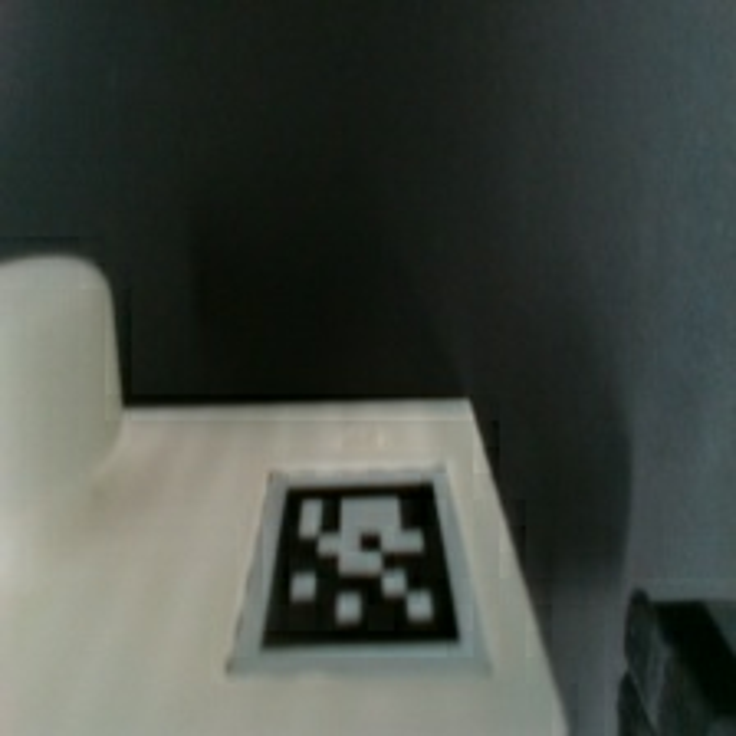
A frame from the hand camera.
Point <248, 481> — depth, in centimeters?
7.2
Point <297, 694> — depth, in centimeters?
4.9
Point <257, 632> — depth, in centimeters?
5.4
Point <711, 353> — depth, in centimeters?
8.5
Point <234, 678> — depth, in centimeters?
5.0
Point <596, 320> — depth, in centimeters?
8.3
